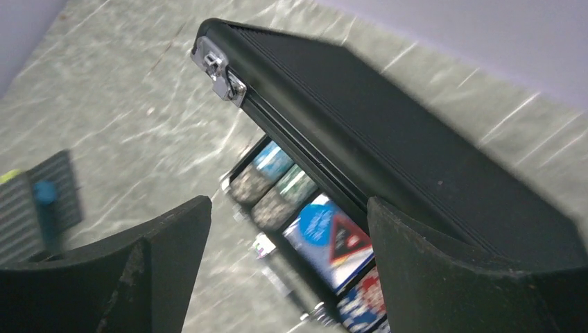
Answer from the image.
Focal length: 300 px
* **lens-to-pixel (362, 141) distance:** 18 centimetres.
* **pixel (69, 110) z-depth:** 53 centimetres.
* **pixel (211, 105) camera depth:** 45 centimetres.
* **pixel (215, 243) depth (from camera):** 41 centimetres.
* **farther from lens, pixel (388, 174) or pixel (236, 79):** Pixel (236, 79).
* **viewer distance to pixel (414, 187):** 17 centimetres.
